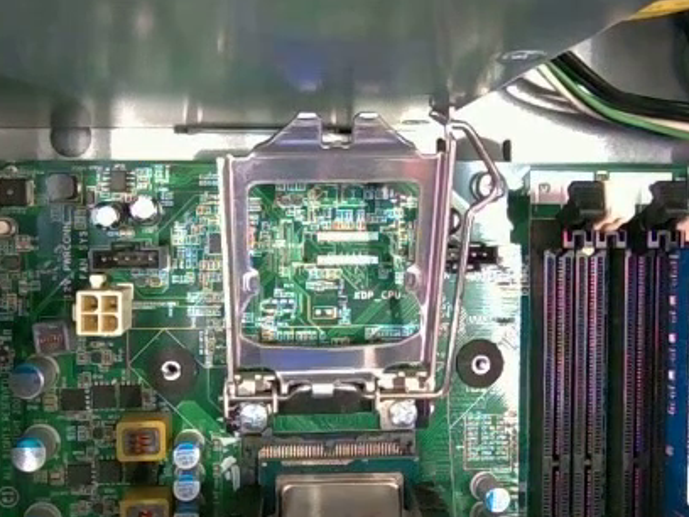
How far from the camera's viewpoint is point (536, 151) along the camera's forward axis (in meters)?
0.176

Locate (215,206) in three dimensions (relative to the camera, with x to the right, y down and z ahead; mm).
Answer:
(-31, -12, 157)

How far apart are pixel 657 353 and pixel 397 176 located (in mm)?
81

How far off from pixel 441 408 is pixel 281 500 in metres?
0.045

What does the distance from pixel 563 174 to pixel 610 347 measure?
0.044 m

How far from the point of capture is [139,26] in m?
0.078

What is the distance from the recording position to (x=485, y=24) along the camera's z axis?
0.081m

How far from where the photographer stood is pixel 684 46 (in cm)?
18.2

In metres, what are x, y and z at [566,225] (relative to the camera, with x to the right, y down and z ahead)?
(0.051, -0.008, 0.156)

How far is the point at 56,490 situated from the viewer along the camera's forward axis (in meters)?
0.155

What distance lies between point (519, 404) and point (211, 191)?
0.303 feet

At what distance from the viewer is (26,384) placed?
0.475ft

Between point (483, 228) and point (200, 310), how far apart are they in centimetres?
7.2

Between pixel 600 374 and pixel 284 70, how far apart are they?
0.113 m

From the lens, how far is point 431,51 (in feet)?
0.308

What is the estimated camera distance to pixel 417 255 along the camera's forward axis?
0.491 feet

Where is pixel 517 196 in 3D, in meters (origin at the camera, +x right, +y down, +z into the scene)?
(0.042, -0.015, 0.167)

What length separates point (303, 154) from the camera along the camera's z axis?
0.134 metres
